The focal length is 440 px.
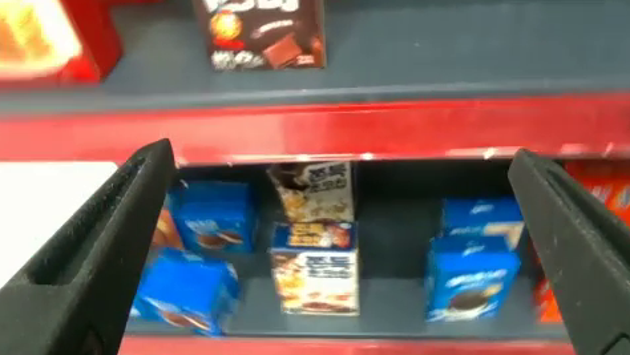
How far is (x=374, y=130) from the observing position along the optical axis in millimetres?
310

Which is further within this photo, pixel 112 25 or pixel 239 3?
pixel 112 25

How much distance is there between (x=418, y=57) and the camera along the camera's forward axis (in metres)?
0.336

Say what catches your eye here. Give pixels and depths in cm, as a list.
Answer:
- red-edged grey shelf (414, 132): 30.8 cm

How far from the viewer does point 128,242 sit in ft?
0.321

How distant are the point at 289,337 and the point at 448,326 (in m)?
0.224

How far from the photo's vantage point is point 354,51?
1.145ft

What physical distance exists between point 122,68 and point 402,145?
0.760 feet

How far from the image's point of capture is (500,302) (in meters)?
0.597

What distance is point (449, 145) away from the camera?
311 mm

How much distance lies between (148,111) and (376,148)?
0.166 metres

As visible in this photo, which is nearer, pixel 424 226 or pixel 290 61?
pixel 290 61

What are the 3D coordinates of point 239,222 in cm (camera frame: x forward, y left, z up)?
(67.4, 11.6, -6.8)

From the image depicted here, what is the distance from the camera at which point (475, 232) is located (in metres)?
0.574

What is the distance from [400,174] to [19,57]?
0.602m

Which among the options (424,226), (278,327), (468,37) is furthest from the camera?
(424,226)

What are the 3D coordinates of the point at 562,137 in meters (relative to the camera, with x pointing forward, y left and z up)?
(0.306, -0.167, 0.027)

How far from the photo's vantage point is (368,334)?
625mm
